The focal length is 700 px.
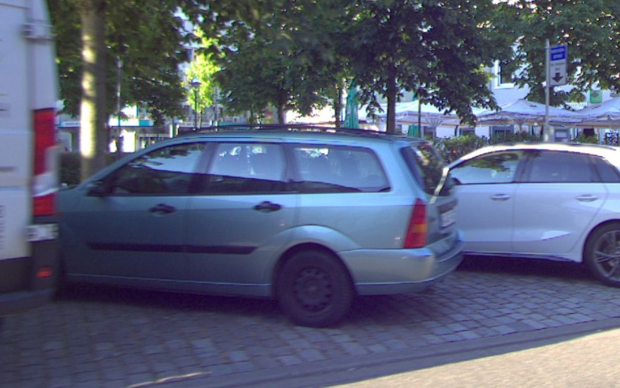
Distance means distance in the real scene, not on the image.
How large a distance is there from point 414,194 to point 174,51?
6804 millimetres

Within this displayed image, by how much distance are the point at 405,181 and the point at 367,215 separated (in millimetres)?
379

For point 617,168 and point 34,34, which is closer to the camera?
point 34,34

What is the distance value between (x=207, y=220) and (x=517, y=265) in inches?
145

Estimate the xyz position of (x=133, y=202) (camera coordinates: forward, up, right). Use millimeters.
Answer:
(6036, -55, -1407)

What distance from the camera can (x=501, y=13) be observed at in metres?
22.6

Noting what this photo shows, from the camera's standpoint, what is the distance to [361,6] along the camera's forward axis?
19.1 m

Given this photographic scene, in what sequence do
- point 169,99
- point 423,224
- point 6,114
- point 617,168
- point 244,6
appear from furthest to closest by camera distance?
point 169,99, point 244,6, point 617,168, point 423,224, point 6,114

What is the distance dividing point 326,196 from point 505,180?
2697mm

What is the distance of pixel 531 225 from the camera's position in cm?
709

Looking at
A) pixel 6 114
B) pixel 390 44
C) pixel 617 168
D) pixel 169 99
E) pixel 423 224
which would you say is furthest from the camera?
pixel 169 99

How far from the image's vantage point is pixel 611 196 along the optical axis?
668 cm

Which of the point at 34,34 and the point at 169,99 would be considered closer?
the point at 34,34

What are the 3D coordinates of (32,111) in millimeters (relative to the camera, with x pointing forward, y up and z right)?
(4257, 463, -1554)

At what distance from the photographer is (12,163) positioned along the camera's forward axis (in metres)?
4.21

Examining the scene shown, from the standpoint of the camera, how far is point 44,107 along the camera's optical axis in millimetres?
4363

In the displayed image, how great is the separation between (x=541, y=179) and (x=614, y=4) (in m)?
18.0

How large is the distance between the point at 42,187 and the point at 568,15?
62.9ft

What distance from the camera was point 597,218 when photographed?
6961 mm

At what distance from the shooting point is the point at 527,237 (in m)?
7.10

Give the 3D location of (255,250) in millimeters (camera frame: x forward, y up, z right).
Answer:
(5612, -415, -398)

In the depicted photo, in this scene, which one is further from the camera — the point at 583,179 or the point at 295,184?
the point at 583,179

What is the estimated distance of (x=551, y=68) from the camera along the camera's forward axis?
1239 cm
